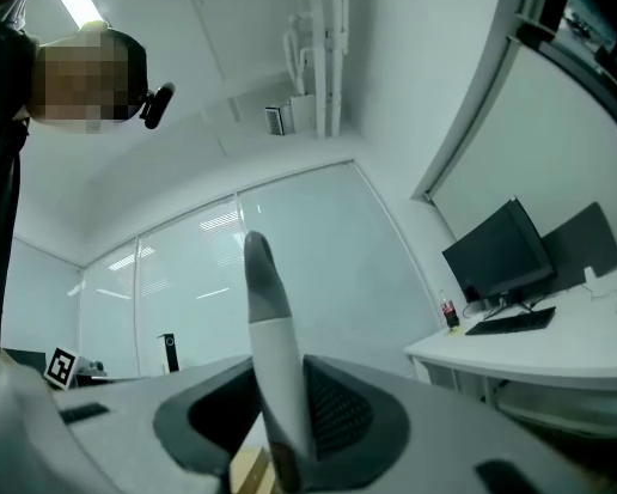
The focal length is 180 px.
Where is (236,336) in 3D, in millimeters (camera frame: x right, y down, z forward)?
(-467, 579, 1022)

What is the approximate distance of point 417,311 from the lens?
1.057m

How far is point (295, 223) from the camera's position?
135.9 cm

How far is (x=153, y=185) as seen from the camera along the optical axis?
1.645 meters

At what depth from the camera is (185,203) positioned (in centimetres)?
147.9

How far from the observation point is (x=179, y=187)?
5.189 ft

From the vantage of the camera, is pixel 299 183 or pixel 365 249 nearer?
pixel 365 249

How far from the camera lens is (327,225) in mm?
1339

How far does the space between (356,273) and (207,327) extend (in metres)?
1.091

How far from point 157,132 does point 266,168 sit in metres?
1.566

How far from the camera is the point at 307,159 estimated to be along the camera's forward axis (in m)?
1.614

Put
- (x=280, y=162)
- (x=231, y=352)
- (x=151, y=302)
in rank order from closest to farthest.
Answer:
(x=231, y=352), (x=151, y=302), (x=280, y=162)

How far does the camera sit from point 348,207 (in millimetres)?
1395

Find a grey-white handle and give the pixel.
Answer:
(261, 310)

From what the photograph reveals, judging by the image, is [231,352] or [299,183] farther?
[299,183]

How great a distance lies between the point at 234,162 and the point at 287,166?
21.98 inches

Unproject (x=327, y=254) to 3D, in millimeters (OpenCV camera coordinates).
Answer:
(129, 49, 1250)

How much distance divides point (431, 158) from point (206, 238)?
5.687ft
